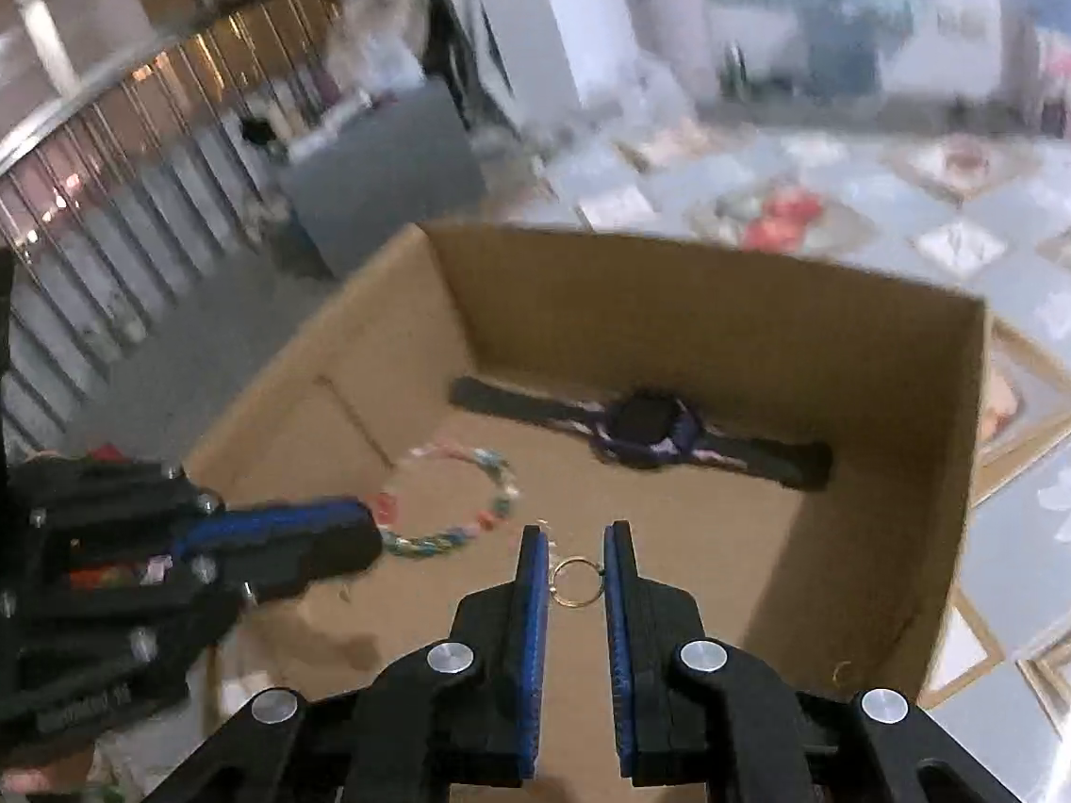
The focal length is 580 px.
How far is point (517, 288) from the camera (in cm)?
28.1
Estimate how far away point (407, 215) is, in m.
1.472
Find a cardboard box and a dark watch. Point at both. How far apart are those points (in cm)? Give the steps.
Cardboard box: at (832, 582), depth ≈ 21.1 cm
Dark watch: at (650, 429), depth ≈ 27.2 cm
Difference in the image plane ≈ 9.1 cm
Depth difference = 27.2 - 21.1 = 6.1 cm
Total distance = sqrt(difference in the image plane^2 + depth difference^2) = sqrt(9.1^2 + 6.1^2) = 11.0 cm
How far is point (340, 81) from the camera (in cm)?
139.7
